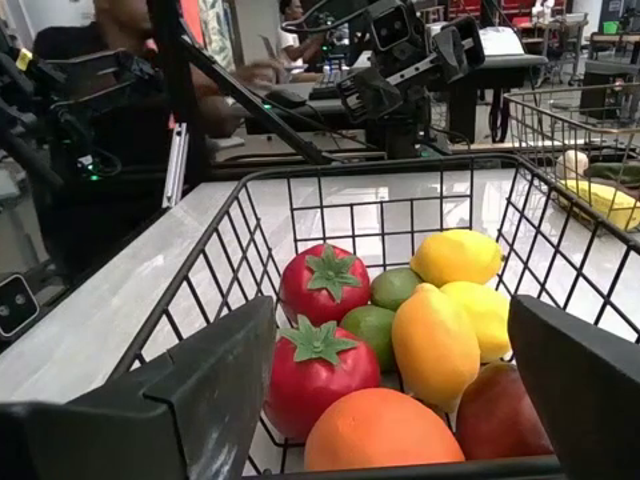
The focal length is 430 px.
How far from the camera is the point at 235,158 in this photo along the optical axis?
3.004ft

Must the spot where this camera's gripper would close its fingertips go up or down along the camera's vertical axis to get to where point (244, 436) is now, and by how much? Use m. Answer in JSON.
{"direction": "down", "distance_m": 0.021}

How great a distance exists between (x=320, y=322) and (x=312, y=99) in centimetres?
100.6

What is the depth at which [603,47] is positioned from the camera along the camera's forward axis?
152.84 inches

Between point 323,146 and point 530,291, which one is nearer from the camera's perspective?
point 530,291

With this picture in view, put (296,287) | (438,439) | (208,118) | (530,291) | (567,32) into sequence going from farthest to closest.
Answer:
(567,32) → (208,118) → (530,291) → (296,287) → (438,439)

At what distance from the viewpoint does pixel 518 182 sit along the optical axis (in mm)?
639

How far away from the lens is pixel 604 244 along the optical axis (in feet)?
1.435

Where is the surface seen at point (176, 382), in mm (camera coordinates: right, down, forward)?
(-21, 21, 66)

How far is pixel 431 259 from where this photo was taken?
0.343 m

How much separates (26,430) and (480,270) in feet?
1.078

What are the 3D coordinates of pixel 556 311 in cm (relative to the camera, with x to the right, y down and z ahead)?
(5.2, 1.6, 9.0)

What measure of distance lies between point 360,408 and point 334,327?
2.82 inches

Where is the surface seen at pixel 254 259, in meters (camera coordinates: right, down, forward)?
(-0.072, 0.022, 0.491)

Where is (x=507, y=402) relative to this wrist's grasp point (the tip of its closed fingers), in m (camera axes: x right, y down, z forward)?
(0.071, 0.059, 0.092)

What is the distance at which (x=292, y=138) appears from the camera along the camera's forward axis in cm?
76.6

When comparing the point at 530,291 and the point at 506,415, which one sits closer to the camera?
the point at 506,415

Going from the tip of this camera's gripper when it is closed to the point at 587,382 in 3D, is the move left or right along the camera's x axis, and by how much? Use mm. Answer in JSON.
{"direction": "right", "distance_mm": 28}

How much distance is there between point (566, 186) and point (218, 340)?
0.567 metres

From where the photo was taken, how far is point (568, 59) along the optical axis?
13.487ft

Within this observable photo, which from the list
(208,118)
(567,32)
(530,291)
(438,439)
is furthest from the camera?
(567,32)

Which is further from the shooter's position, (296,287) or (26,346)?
(26,346)

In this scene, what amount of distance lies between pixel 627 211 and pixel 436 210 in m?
0.218

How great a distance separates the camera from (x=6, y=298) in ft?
1.327

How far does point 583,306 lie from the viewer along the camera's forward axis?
352 mm

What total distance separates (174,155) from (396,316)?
1.819 feet

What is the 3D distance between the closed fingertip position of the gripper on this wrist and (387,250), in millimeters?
374
